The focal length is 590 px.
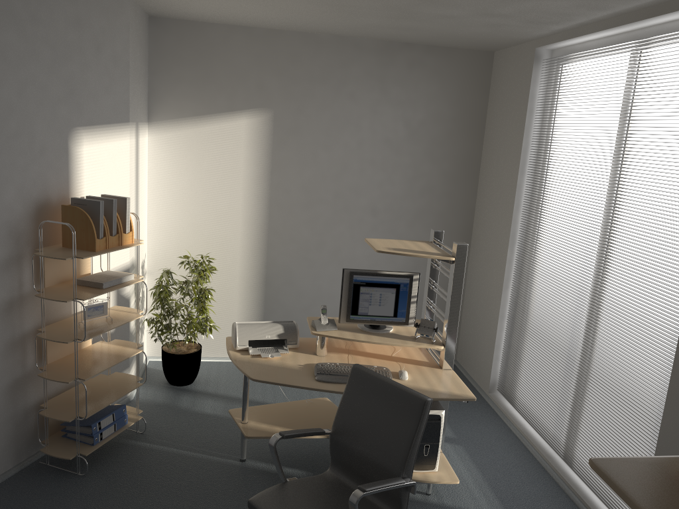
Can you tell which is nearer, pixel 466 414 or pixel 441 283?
pixel 466 414

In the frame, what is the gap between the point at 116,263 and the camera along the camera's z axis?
4.28 metres

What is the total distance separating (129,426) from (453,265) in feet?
7.95

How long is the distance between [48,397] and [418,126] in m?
3.68

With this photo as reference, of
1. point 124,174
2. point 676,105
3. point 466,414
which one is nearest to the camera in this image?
point 676,105

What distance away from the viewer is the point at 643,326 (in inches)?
130

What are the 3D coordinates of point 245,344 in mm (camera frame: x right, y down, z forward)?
(-614, 592, 3848)

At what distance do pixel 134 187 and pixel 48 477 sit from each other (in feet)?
6.85

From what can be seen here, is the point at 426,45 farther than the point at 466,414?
Yes

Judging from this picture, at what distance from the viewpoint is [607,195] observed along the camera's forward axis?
3660 millimetres

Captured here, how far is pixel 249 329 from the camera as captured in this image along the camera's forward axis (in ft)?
12.7

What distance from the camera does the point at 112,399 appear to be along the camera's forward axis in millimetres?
3814

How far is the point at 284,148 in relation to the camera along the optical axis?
5.20 meters

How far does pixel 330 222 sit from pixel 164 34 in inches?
83.3

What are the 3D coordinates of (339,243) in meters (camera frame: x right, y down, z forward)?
(0.00, -0.10, 5.46)

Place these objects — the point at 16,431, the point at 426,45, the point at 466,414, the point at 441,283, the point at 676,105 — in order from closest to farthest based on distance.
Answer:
1. the point at 676,105
2. the point at 16,431
3. the point at 466,414
4. the point at 426,45
5. the point at 441,283

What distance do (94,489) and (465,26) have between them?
3.92 metres

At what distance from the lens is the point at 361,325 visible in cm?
404

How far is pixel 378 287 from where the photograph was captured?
12.8ft

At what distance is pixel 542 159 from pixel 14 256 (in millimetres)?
3793

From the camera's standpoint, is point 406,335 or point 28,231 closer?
point 28,231

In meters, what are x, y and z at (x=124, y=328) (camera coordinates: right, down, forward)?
(-1.63, 0.56, 4.48)

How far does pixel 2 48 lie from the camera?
124 inches
